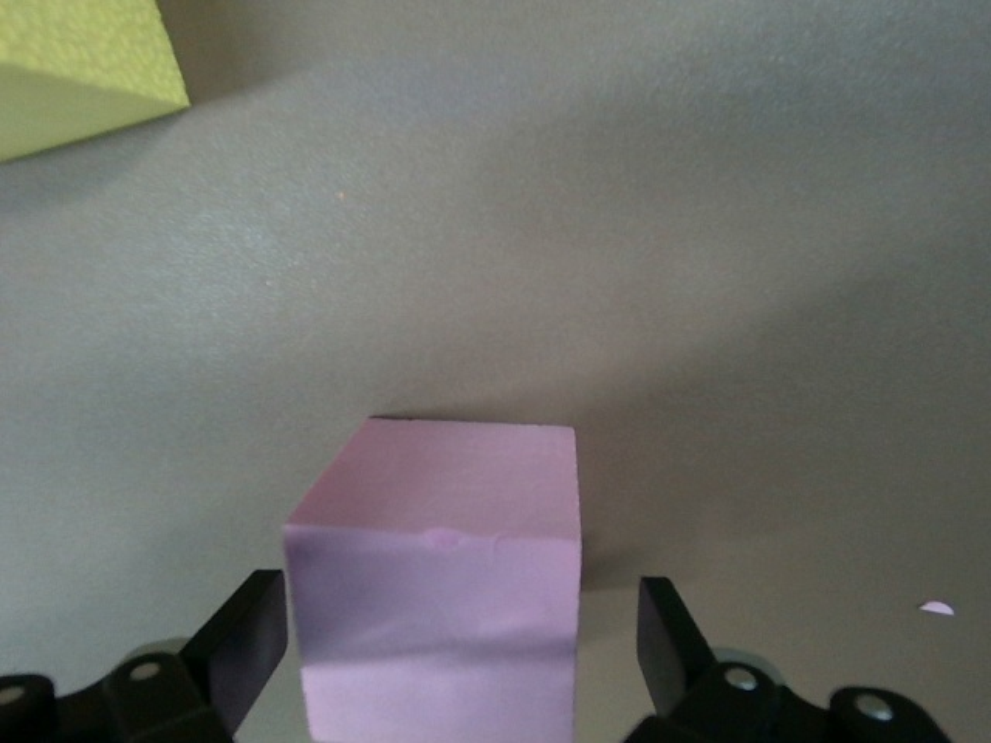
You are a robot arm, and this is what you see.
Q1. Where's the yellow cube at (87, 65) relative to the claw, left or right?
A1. Left.

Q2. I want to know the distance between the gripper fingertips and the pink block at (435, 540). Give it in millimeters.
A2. 52 mm.

